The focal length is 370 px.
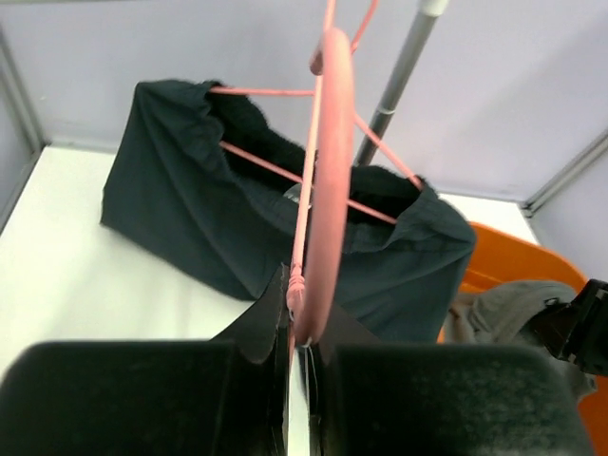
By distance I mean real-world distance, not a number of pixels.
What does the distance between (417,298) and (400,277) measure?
1.72 inches

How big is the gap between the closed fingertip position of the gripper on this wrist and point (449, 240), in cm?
27.6

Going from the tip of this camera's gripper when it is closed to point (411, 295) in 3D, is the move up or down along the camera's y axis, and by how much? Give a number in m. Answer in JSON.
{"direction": "down", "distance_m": 0.056}

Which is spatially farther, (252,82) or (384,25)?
(252,82)

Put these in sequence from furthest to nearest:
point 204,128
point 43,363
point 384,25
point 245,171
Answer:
1. point 384,25
2. point 245,171
3. point 204,128
4. point 43,363

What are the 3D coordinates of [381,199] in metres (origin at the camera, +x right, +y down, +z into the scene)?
(0.082, -0.034, 0.402)

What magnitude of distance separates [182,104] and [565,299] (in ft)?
1.720

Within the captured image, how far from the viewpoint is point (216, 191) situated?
43.6cm

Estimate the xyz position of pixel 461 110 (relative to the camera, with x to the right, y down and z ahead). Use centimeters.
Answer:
(31.9, -24.7, 75.4)

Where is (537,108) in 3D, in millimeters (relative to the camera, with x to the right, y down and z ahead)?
(484, -256, 766)

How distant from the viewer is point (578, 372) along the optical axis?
0.033m

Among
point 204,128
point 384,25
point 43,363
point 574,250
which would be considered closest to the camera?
point 43,363

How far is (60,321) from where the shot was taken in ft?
1.738

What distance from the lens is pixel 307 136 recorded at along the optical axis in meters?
0.777

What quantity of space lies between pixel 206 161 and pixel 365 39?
38.6 centimetres

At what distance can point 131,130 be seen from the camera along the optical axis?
1.421ft

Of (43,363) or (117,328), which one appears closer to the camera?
(43,363)

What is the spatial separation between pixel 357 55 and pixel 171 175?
399mm

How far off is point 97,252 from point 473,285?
68.8cm

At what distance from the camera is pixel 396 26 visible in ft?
1.986

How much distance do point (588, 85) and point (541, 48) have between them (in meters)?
0.161

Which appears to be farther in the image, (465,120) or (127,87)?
(465,120)

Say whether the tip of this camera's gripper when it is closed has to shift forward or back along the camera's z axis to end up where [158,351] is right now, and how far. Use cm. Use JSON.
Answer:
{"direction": "back", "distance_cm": 11.4}

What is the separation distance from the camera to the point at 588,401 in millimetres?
31

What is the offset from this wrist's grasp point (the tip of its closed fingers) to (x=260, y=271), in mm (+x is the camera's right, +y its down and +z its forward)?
(-60, 36, 366)

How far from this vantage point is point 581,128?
820 mm

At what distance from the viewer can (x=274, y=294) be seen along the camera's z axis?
0.115 metres
